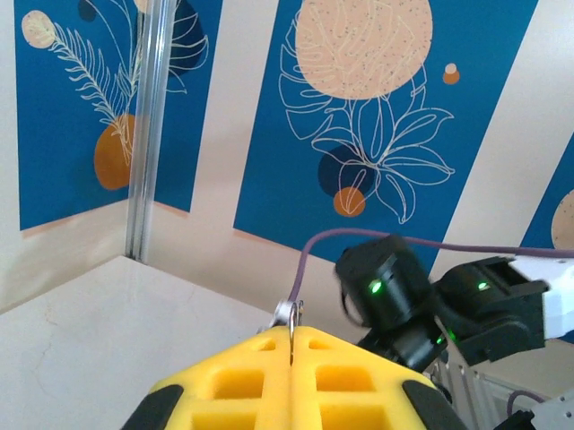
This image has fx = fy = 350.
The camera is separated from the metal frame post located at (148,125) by 75.9 cm.
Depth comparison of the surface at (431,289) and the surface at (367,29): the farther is the surface at (367,29).
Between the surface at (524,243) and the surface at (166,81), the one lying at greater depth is the surface at (166,81).
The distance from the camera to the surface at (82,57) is 58.2 cm.
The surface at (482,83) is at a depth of 58.6 cm.
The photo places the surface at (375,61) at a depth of 62.4 cm.
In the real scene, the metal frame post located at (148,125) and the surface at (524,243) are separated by 77.6 cm, point to point.
